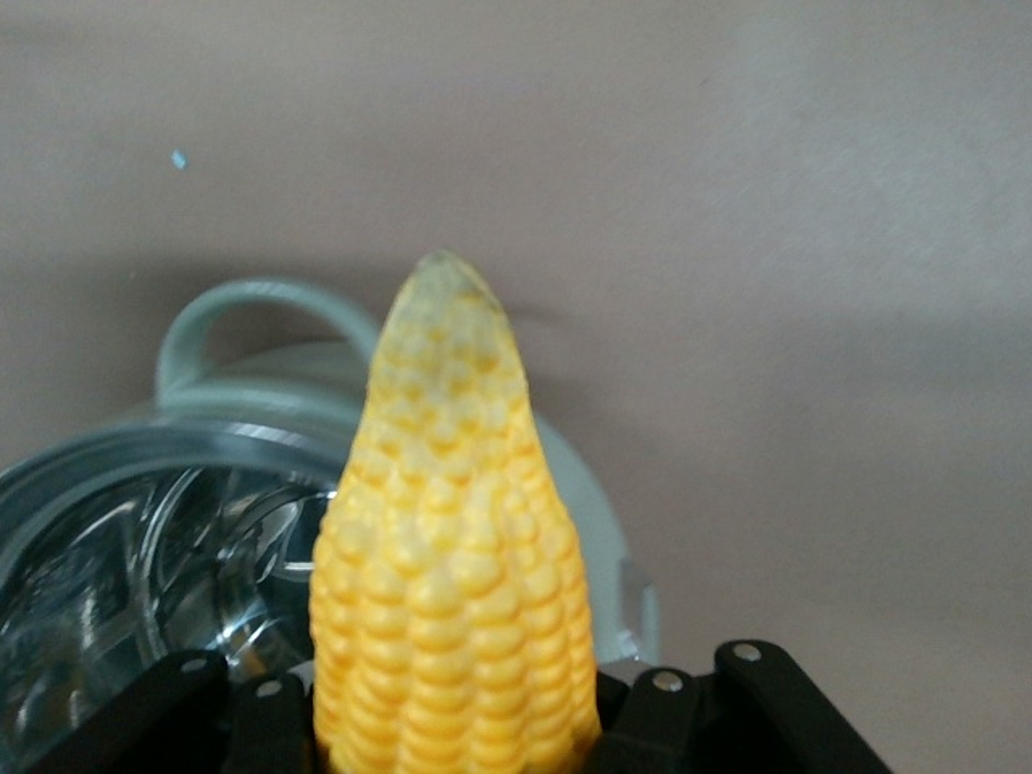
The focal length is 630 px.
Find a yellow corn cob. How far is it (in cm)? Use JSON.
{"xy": [453, 616], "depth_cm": 8.7}
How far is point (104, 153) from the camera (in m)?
0.288
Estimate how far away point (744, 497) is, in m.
0.290
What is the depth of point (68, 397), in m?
0.319
